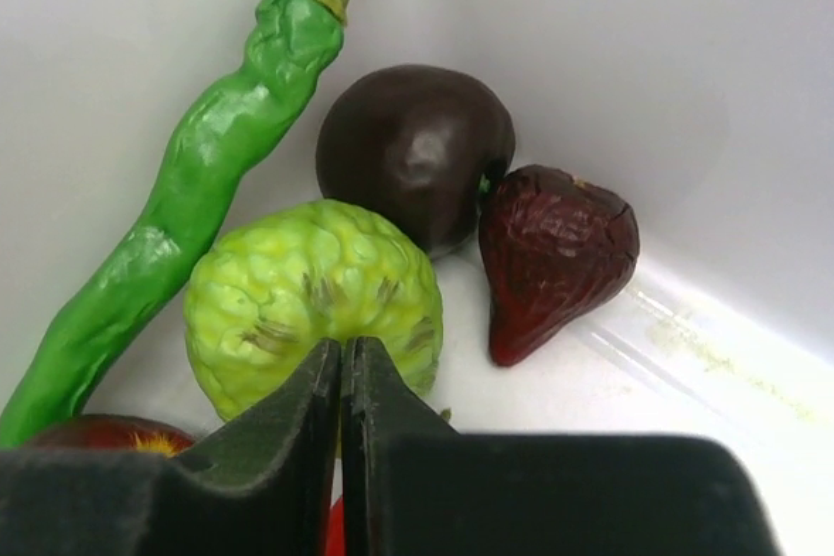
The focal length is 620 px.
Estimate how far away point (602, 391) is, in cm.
18.7
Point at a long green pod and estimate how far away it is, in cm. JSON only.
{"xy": [244, 112], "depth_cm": 15.2}
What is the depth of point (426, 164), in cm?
17.5
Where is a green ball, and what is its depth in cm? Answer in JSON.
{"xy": [315, 275], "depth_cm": 14.5}
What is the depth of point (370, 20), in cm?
17.5
